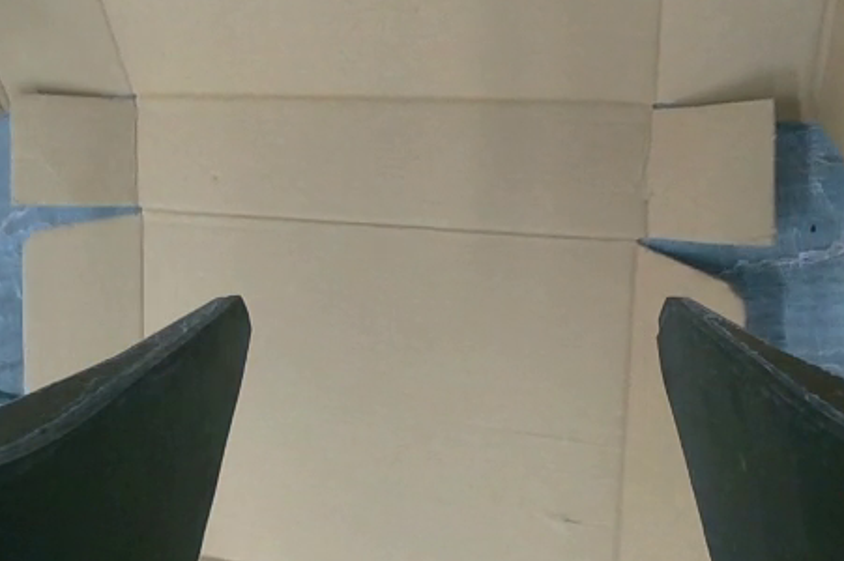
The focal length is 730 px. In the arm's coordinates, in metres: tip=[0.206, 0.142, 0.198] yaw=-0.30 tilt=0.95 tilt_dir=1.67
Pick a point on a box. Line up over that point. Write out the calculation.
Box: pixel (386, 15)
Spot straight below the gripper: (661, 250)
Offset right in the picture ≈ -0.118 m
Offset up in the picture ≈ 0.106 m
Picture right, in the arm's axes = (cos(yaw), sin(yaw)) = (cos(-0.30), sin(-0.30)) = (0.955, -0.296)
Picture up, in the arm's axes = (-sin(yaw), cos(yaw)) = (0.296, 0.955)
Move = offset right × picture right + offset up × picture up = -0.118 × (0.955, -0.296) + 0.106 × (0.296, 0.955) = (-0.081, 0.136) m
New position = tip + move = (0.206, 0.142) + (-0.081, 0.136) = (0.125, 0.278) m
Distance to move = √((-0.081)² + 0.136²) = 0.158 m
Lined up before moving (within 0.02 m)? 0.158 ≥ 0.02, so no
